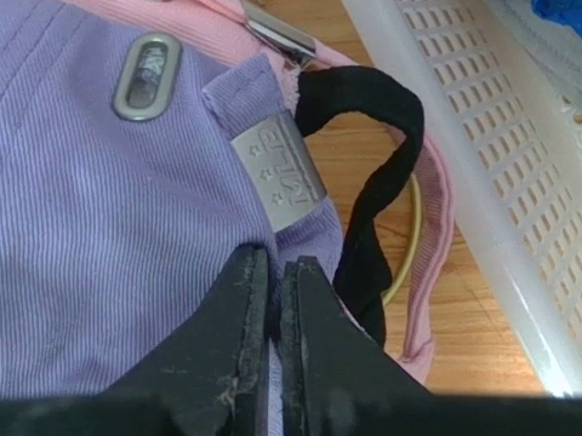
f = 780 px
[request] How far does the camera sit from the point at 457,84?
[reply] Seen from the camera, the point at 457,84 lies at a depth of 10.5 in.
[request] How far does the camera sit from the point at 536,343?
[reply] Seen from the camera, the point at 536,343 lies at a depth of 9.7 in.
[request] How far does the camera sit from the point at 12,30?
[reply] Seen from the camera, the point at 12,30 lies at a depth of 6.5 in.
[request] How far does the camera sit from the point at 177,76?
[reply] Seen from the camera, the point at 177,76 lies at a depth of 6.3 in.
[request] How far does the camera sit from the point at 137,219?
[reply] Seen from the camera, the point at 137,219 lies at a depth of 5.9 in.
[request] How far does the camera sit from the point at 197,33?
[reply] Seen from the camera, the point at 197,33 lies at a depth of 6.9 in.
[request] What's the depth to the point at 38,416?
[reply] Along the camera's viewing axis, the point at 38,416 is 1.4 in out.
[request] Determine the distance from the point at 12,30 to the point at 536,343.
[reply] distance from the point at 12,30 to the point at 536,343 is roughly 7.0 in
